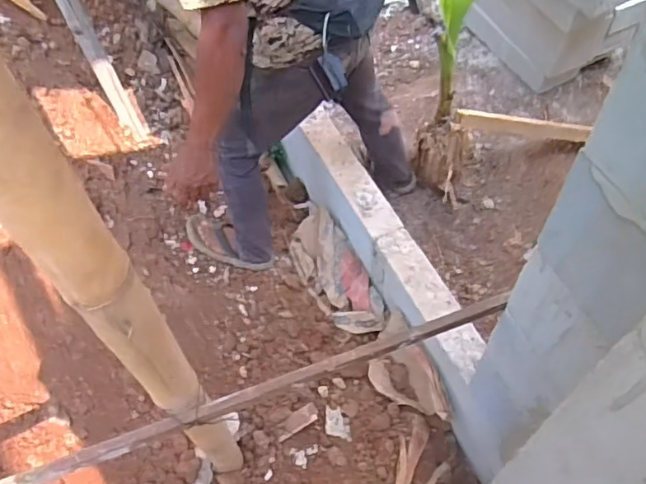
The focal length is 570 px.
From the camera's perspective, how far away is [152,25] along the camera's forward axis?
6.904 feet

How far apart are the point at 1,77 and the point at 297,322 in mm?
1196

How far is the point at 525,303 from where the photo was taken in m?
0.852

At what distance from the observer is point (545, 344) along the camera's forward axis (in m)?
0.826

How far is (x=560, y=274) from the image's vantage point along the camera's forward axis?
2.406 feet

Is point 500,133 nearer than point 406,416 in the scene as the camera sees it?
No

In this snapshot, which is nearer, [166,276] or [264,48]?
[264,48]

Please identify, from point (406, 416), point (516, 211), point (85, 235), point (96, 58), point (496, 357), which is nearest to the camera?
point (85, 235)

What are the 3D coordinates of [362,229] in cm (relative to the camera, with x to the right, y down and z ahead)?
(11.0, -3.4, 153.9)

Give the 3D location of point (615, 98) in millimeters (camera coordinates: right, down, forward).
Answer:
(290, -142, 539)

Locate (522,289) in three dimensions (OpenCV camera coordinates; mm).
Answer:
(311, 74, 855)

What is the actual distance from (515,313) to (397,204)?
931 mm

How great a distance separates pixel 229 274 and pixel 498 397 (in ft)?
2.683

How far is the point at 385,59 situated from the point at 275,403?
1445 millimetres

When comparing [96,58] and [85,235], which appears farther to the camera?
[96,58]

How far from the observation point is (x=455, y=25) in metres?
1.436

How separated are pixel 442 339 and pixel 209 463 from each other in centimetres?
59.4

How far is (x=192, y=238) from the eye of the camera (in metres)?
1.612

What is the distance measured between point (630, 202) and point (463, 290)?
1.217 meters

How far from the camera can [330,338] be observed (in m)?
1.497

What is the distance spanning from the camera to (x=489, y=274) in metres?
1.762

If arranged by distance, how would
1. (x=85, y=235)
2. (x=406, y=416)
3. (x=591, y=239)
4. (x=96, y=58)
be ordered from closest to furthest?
(x=85, y=235)
(x=591, y=239)
(x=406, y=416)
(x=96, y=58)

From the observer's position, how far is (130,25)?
80.54 inches
